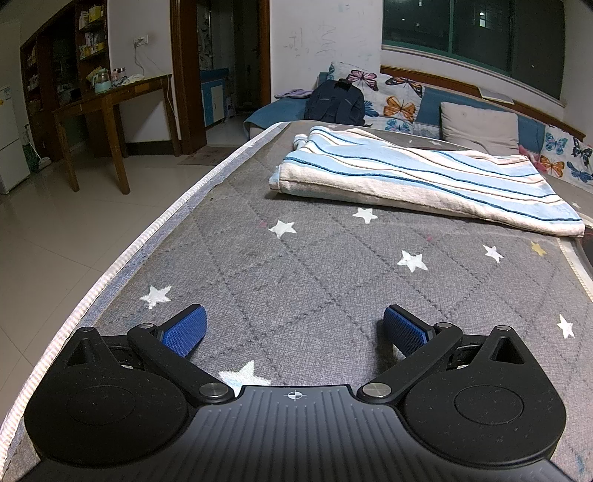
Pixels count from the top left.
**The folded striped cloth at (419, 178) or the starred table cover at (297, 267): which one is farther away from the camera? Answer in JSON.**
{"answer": "folded striped cloth"}

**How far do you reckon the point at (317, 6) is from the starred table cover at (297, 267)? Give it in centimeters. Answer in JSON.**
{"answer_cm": 201.6}

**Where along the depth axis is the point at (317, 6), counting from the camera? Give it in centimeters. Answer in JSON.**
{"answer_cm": 136.8}

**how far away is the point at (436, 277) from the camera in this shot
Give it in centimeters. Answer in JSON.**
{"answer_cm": 18.2}

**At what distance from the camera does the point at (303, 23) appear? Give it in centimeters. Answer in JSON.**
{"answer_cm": 146.8}

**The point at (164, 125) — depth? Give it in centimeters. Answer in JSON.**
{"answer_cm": 213.8}

